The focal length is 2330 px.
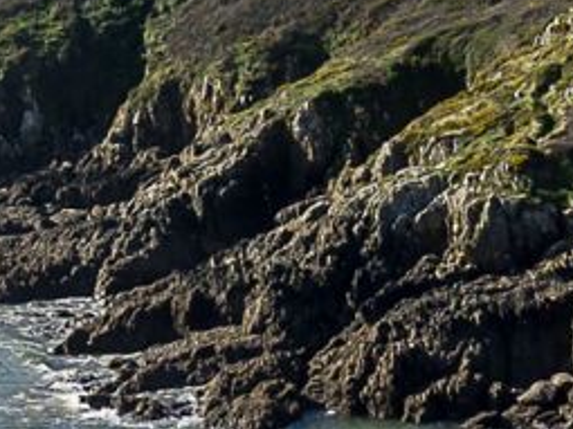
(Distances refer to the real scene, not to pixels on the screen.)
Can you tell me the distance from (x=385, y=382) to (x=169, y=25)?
29490 mm

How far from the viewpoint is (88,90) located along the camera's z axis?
63.4 m

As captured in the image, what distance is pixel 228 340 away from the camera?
39942 mm

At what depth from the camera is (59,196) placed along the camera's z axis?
56.8 m

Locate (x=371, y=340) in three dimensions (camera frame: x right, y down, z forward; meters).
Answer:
(1.39, 2.08, 38.54)

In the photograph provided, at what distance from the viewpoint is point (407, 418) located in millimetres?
36532

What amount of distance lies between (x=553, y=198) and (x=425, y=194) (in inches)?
95.2

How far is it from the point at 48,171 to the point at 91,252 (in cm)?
1173

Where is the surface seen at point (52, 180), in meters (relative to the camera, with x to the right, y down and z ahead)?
(-5.87, -0.85, 58.10)

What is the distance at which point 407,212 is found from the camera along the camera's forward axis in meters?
42.4

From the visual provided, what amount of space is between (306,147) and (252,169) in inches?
57.4

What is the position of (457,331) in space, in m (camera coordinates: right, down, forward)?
(2.80, 1.92, 38.49)

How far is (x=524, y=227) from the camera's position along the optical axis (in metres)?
41.3

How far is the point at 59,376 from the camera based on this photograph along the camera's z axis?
4030 centimetres

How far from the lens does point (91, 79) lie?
63.8 metres

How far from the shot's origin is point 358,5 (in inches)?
2456
